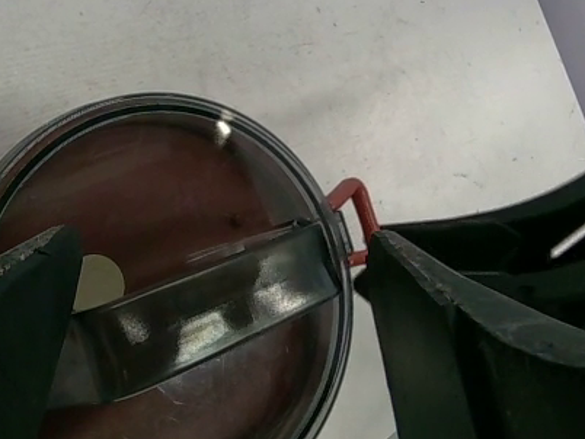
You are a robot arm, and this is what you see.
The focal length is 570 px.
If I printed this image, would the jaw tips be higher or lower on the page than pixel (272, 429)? Higher.
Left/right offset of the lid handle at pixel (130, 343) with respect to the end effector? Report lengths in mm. 22 mm left.
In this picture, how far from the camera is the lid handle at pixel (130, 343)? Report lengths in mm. 144 mm.
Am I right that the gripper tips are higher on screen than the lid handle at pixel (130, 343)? Yes.
